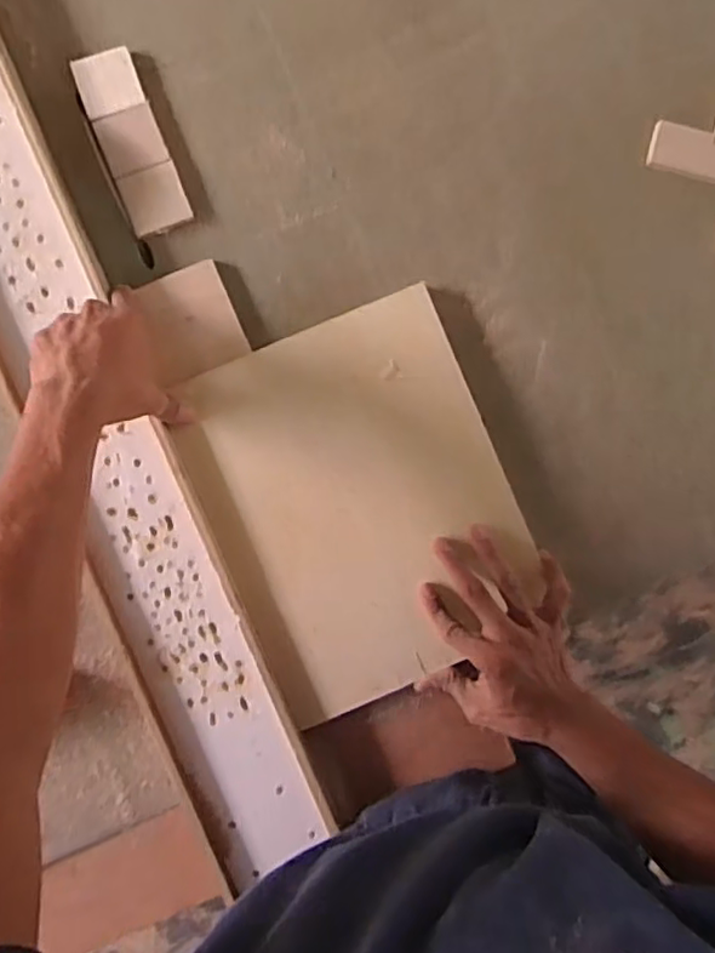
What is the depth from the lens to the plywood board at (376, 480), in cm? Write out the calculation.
Edge pixels: (281, 339), (424, 676)
True size parallel to the image plane ≈ 31.4 cm
Apparent size = sqrt((424 - 281)^2 + (676 - 339)^2) = 366 px
Focal length ≈ 720 px
Distance from the camera = focal length * true size / apparent size = 720 * 31.4 / 366 = 61.8 cm
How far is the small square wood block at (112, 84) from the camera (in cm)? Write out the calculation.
Edge pixels: (98, 52), (119, 112)
True size parallel to the image plane ≈ 5.5 cm
Apparent size = sqrt((119 - 98)^2 + (112 - 52)^2) = 64 px
Distance from the camera = focal length * true size / apparent size = 720 * 5.5 / 64 = 61.9 cm
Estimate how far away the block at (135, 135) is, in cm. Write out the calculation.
Edge pixels: (119, 111), (142, 169)
True size parallel to the image plane ≈ 5.4 cm
Apparent size = sqrt((142 - 119)^2 + (169 - 111)^2) = 62 px
Distance from the camera = focal length * true size / apparent size = 720 * 5.4 / 62 = 62.7 cm
